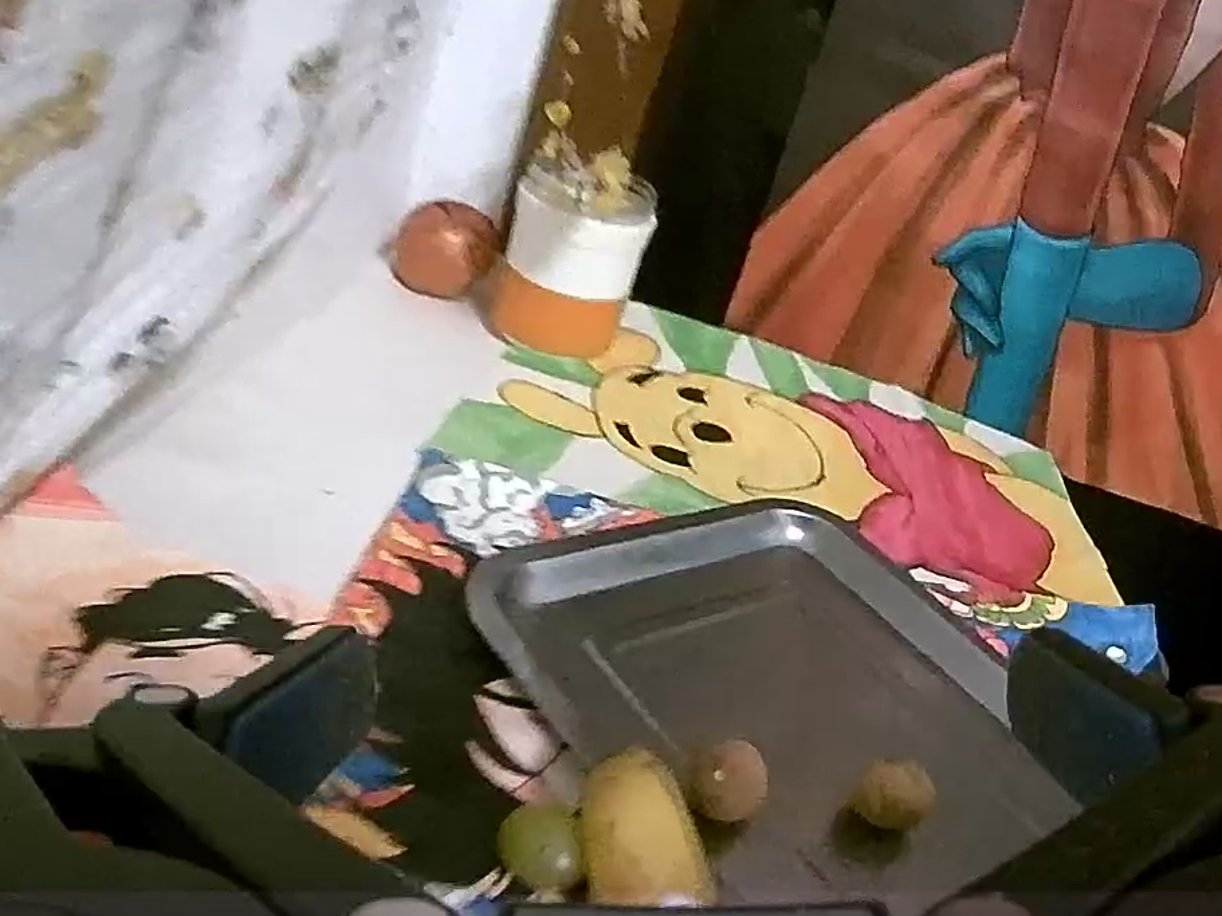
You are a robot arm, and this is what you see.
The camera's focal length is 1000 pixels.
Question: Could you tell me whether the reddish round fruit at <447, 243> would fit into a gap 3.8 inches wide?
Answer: yes

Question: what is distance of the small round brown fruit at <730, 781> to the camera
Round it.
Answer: roughly 12 inches

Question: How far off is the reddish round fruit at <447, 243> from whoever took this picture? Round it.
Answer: roughly 24 inches

